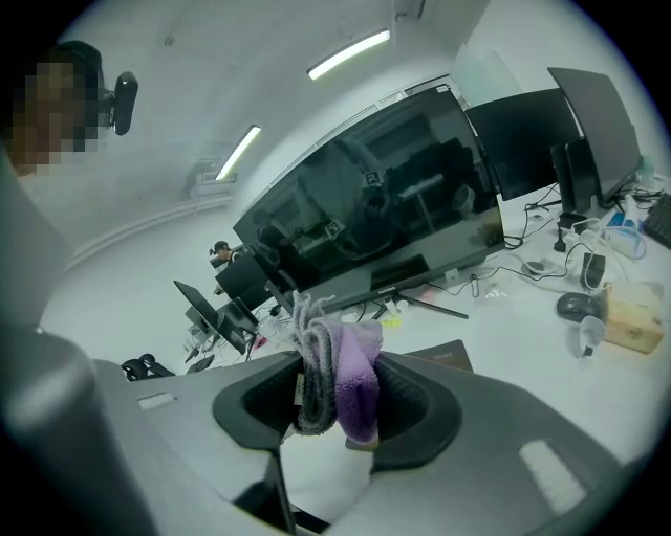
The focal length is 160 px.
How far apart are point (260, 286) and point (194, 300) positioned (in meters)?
0.60

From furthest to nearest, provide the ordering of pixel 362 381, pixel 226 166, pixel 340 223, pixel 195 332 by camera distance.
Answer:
pixel 226 166
pixel 195 332
pixel 340 223
pixel 362 381

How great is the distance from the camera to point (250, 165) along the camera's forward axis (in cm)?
283.2

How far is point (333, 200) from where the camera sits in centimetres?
31.9

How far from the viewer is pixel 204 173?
7.729 ft

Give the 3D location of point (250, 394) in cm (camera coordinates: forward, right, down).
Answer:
(5.1, -3.5, 5.1)

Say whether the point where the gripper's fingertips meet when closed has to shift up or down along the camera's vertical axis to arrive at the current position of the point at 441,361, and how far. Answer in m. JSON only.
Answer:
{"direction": "down", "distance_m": 0.126}

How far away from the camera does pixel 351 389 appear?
0.07 metres

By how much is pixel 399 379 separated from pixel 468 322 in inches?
13.82

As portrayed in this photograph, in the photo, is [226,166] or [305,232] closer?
[305,232]

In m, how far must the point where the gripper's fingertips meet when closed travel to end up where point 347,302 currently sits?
0.34

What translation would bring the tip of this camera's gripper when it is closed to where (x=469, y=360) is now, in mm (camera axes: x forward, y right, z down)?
(112, 256, 113)

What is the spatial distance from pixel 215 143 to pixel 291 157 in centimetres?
149.4

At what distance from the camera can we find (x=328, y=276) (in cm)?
41.9

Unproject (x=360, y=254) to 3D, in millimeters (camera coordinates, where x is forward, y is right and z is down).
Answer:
(367, 58, -39)

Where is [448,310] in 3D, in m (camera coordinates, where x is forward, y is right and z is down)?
(0.336, 0.278, 0.096)

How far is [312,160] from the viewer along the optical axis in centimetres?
28.9

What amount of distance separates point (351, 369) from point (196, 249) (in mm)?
3963

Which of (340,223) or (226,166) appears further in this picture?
(226,166)

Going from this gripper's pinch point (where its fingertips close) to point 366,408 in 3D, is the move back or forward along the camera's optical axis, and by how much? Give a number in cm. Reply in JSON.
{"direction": "back", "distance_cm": 3.7}

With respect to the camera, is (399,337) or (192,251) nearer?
(399,337)

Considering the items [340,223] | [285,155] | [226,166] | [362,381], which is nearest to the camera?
[362,381]

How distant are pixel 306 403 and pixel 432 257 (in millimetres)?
361

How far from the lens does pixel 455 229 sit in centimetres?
28.3

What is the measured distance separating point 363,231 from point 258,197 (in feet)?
12.16

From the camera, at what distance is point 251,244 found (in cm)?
43.0

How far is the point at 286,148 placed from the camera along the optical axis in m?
2.52
